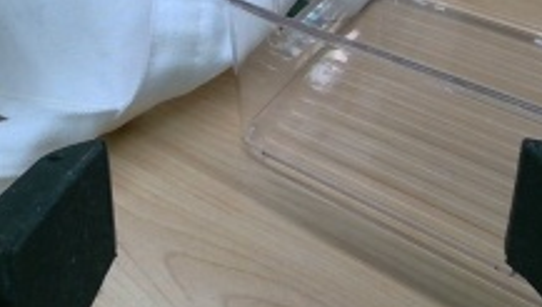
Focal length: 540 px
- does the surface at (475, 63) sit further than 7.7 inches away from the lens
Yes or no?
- Yes.
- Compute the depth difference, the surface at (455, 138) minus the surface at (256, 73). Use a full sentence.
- From the camera, the surface at (455, 138) is more distant than the surface at (256, 73) by 1.2 inches.
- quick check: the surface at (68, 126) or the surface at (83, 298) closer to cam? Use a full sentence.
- Between the surface at (68, 126) and the surface at (83, 298), the one more in the foreground is the surface at (83, 298).
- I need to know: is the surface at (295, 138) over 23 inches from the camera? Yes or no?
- No.
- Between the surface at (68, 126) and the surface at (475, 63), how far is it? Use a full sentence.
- Going straight from the surface at (475, 63) to the surface at (68, 126) covers 7.7 inches.
